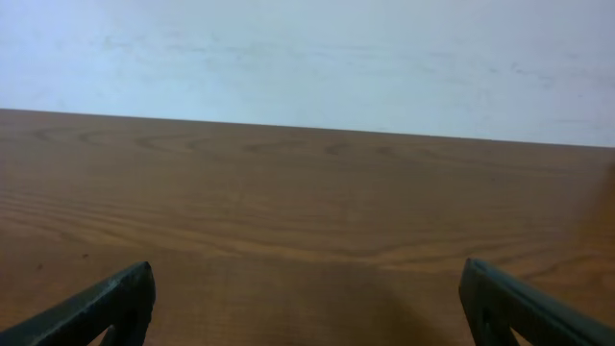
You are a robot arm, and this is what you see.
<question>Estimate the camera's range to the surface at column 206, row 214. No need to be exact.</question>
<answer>38 cm</answer>
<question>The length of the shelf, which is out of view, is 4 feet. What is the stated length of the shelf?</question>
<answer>4 feet.</answer>
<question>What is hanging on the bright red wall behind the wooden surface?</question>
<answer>The wall is pale, not red, and nothing is visibly hanging on it.</answer>
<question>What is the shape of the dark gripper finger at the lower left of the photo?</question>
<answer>It is elongated and tapers towards a blunt, rounded tip.</answer>
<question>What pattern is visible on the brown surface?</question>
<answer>Wavy wood grain.</answer>
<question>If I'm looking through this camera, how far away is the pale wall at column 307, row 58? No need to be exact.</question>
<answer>54 cm</answer>
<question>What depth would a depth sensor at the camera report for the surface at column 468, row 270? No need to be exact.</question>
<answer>9 cm</answer>
